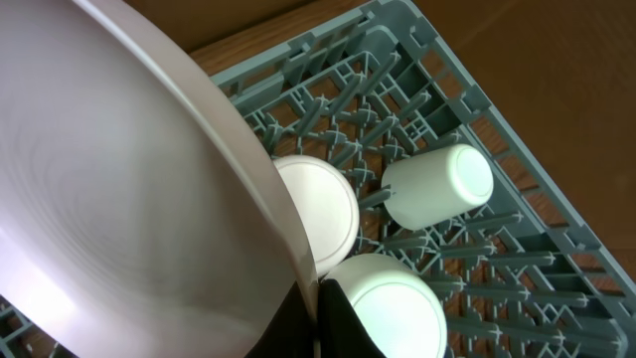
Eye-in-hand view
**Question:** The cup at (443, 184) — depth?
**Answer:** About 27.8 centimeters

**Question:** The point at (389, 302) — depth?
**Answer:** About 25.1 centimeters

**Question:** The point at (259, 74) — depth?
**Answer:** About 31.1 centimeters

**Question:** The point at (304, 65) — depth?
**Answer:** About 34.3 centimeters

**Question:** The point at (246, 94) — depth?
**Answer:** About 30.8 centimeters

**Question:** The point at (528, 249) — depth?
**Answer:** About 39.9 centimeters

